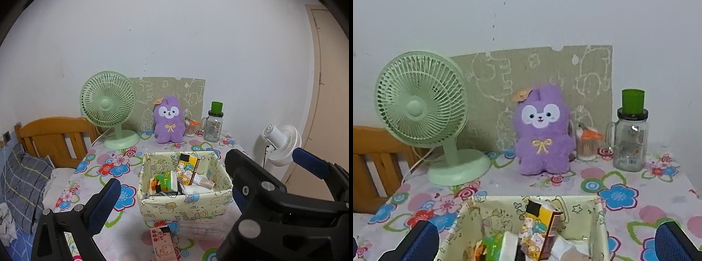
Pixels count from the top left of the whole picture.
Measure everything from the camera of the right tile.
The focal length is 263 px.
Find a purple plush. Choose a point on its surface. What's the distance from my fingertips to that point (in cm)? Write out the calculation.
Where the fingertips would meet: at (548, 220), depth ≈ 12.9 cm
Purple plush: at (544, 134), depth ≈ 59.4 cm
Ahead = object depth - fingertip depth = 59.4 - 12.9 = 46.5 cm
Right of the fingertips ≈ -0.5 cm
Down from the fingertips ≈ -7.0 cm
Distance = √(ahead² + right² + down²) = √(46.5² + (-0.5)² + (-7.0)²) = 47.0 cm
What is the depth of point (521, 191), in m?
0.554
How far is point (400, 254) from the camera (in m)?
0.078
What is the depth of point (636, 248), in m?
0.378
